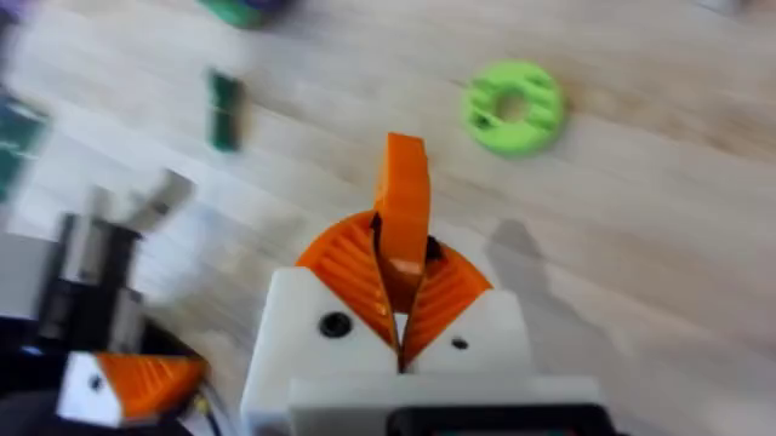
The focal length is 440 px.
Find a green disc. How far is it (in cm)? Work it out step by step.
Location: (513, 79)
Edges: (463, 107), (564, 107)
Size in pixels = 564 - 463 = 101 px
Real size ≈ 9.1 cm
Depth = focal length × real size / size in pixels = 440 × 9.1 / 101 = 39.6 cm
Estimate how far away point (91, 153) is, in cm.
63.7
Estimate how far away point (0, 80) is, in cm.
75.6
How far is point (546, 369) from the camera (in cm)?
36.3
